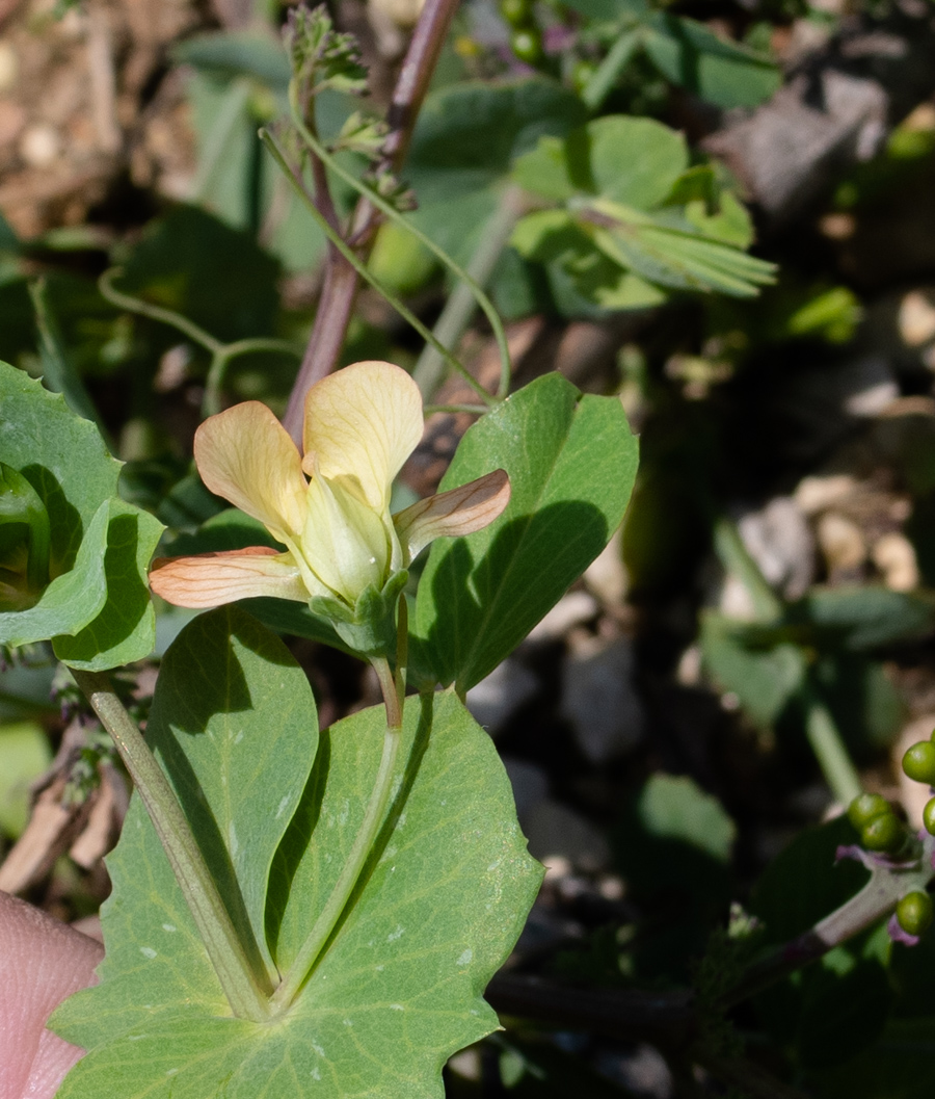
**Question:** Say how far the pale yellow pea flower at (324, 494) is from the green leaflet at (531, 530).
**Answer:** 0.015 m

**Question:** What distance is the pale yellow pea flower at (324, 494) from the camera at?
[A] 0.039 m [B] 0.055 m [C] 0.111 m [D] 0.079 m
**Answer:** D

**Question:** What's the depth to the green leaflet at (531, 530)?
[A] 0.089 m [B] 0.172 m
**Answer:** A

**Question:** Depth reading at the broad green leaf at (235, 749)?
[A] 0.087 m [B] 0.151 m
**Answer:** A

**Question:** Looking at this photo, would you say the surface at (396, 197) is nearer to the camera than the surface at (320, 557)?
[A] No [B] Yes
**Answer:** A

**Question:** Depth check: is the green stem at (182, 853) in front of the surface at (668, 182) from the camera's point of view?
[A] No [B] Yes
**Answer:** B

**Question:** Is the surface at (51, 828) in excess of 0.071 m from the lens?
[A] No [B] Yes
**Answer:** B

